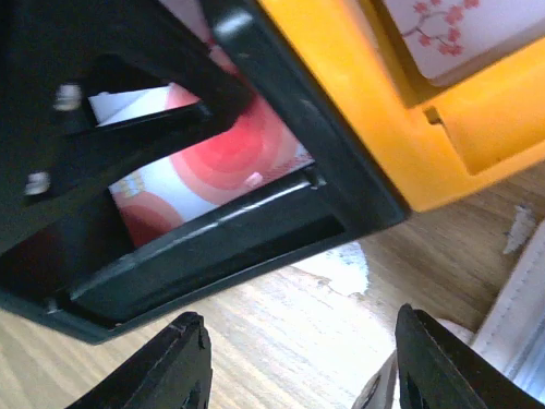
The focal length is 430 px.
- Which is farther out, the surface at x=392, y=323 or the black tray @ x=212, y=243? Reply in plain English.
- That would be the surface at x=392, y=323.
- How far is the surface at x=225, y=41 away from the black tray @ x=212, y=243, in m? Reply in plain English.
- Estimated: 0.058 metres.
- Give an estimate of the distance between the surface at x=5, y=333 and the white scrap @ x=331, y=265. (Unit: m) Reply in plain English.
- I get 0.183 metres.
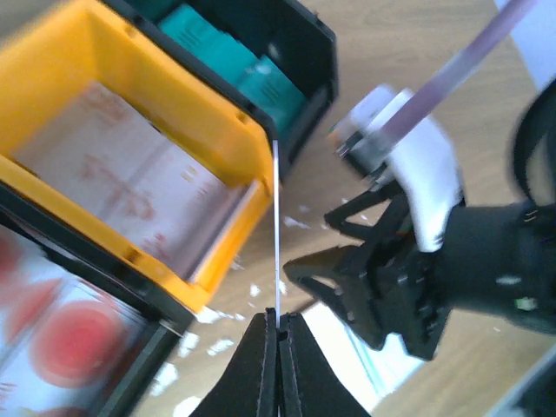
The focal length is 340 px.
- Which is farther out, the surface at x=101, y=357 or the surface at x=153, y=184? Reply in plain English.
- That would be the surface at x=153, y=184.
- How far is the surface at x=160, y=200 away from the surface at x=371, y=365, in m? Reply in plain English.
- Estimated: 0.231 metres.
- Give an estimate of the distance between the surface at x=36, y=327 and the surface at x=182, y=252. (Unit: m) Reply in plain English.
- I get 0.101 metres.
